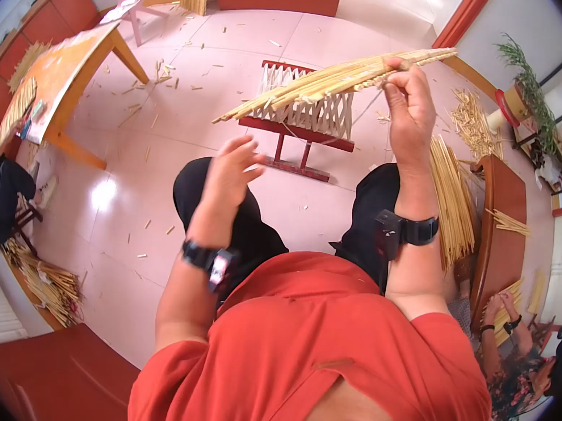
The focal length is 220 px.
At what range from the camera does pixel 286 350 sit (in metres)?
0.201

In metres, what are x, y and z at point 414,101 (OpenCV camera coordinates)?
(0.148, -0.117, 0.191)

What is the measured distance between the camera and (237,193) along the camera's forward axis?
13.57 inches

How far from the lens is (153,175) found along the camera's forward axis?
82.6cm

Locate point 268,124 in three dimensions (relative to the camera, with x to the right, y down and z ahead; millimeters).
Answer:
(-33, -230, 566)

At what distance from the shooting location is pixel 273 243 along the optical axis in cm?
53.5

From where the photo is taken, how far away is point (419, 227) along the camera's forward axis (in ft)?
0.838

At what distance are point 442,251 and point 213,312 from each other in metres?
0.951

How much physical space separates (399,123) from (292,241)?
65.6 cm

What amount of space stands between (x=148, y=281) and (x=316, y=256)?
70.6cm

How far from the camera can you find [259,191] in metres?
0.831

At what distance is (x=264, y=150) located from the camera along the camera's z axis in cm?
89.3

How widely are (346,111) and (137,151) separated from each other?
88.8cm

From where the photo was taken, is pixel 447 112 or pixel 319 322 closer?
pixel 319 322

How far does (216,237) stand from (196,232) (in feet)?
0.103

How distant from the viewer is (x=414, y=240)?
26.5 centimetres

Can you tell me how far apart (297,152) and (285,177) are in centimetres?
12.3

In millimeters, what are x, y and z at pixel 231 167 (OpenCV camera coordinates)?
(-74, -65, 325)

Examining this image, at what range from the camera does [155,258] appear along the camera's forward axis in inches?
30.50
